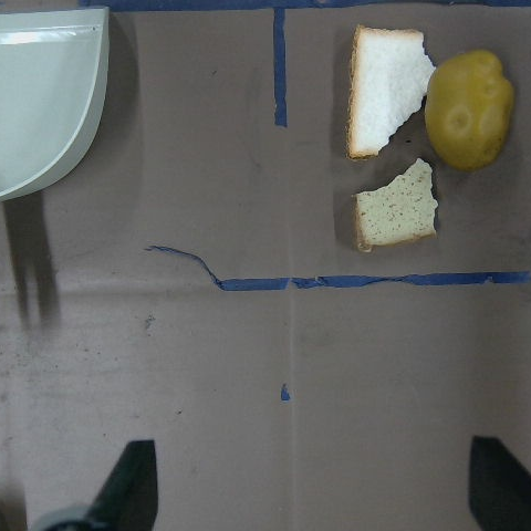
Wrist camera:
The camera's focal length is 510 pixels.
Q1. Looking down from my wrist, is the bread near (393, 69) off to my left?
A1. Nope

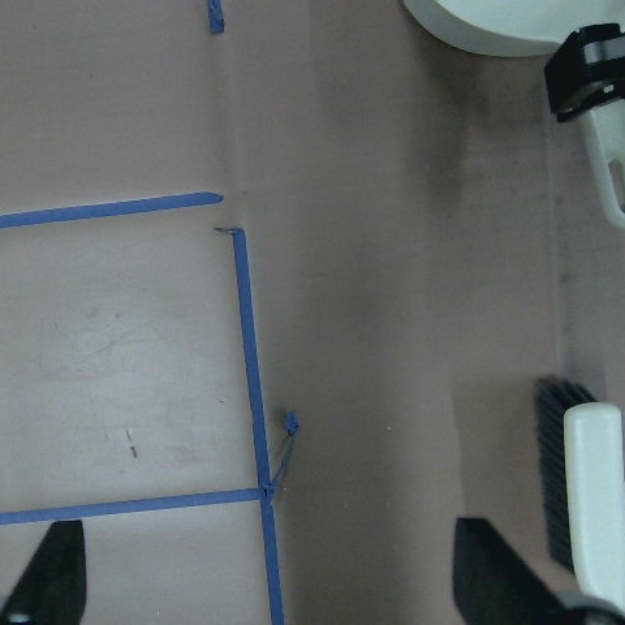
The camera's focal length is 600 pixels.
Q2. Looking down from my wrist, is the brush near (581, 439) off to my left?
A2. Nope

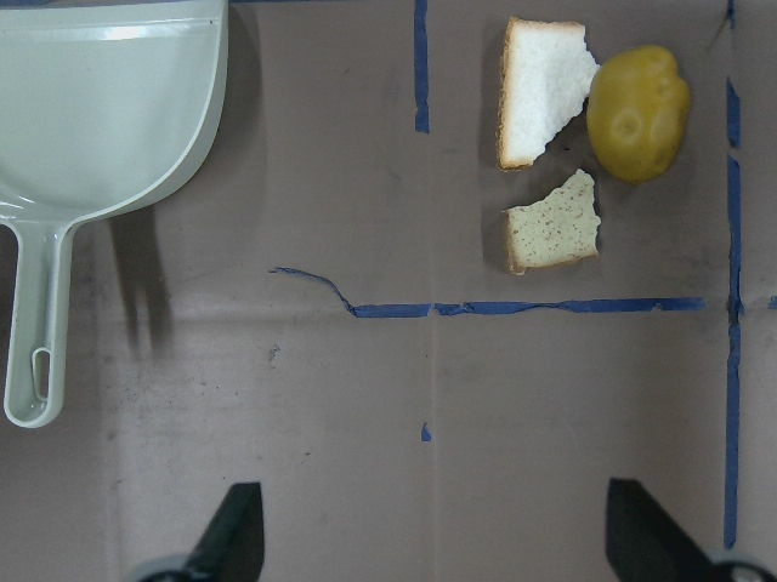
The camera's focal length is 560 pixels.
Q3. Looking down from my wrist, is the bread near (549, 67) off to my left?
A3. Nope

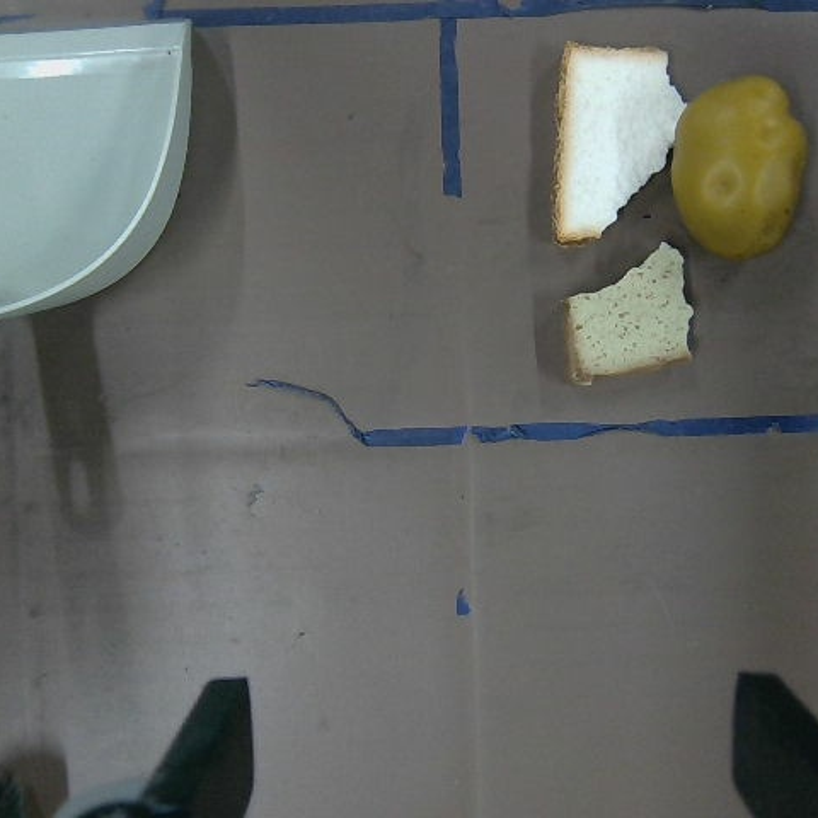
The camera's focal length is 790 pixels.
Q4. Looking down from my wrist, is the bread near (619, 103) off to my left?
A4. Nope

